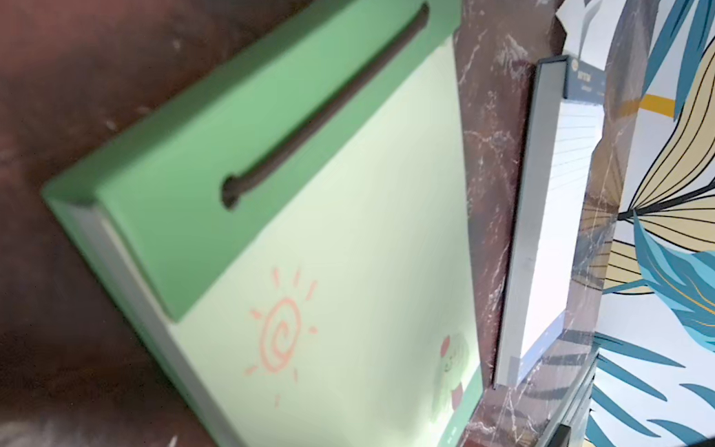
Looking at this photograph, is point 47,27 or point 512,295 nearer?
point 47,27

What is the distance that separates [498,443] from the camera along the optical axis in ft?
0.93

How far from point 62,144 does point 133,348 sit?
0.100 feet

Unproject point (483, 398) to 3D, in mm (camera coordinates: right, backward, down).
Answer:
(64, -241, 86)

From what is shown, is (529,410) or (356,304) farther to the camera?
(529,410)

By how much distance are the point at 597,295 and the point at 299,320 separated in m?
0.57

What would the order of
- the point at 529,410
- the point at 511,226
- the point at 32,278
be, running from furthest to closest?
the point at 529,410 > the point at 511,226 > the point at 32,278

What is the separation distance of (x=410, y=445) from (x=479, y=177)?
10.0 cm

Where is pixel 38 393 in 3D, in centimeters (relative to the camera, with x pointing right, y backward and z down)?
(-4.4, -5.7, 2.2)

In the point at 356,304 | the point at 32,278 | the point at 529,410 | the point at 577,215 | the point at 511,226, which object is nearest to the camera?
the point at 32,278

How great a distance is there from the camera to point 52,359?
0.06 meters

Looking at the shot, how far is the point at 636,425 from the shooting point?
2.134ft

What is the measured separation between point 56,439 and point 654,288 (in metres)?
0.70

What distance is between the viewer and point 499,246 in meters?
0.22

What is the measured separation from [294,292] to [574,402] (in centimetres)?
54.5

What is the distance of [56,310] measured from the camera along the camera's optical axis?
0.06m

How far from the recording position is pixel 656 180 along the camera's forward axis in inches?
24.26

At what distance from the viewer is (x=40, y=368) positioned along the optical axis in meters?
0.06

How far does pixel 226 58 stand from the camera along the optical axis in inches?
3.17

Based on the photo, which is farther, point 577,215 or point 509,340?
point 577,215

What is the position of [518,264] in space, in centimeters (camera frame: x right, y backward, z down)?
(7.6, -23.5, 2.0)

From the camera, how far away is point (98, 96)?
6.2 centimetres

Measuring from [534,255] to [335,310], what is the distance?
15.9 centimetres
